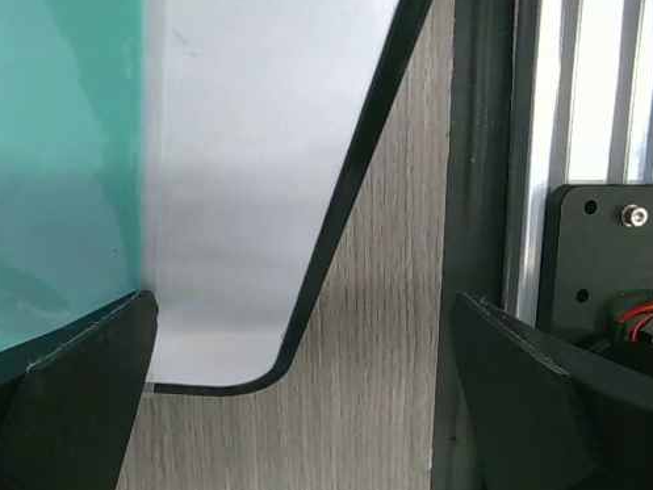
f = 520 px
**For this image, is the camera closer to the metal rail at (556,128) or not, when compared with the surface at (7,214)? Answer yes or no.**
No

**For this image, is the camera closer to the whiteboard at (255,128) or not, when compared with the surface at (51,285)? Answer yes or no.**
Yes

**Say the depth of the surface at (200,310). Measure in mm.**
Around 153 mm.

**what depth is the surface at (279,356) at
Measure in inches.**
Depth: 6.8 in.

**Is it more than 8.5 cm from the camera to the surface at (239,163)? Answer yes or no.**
Yes

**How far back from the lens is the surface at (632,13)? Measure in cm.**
The surface at (632,13) sits about 22.5 cm away.

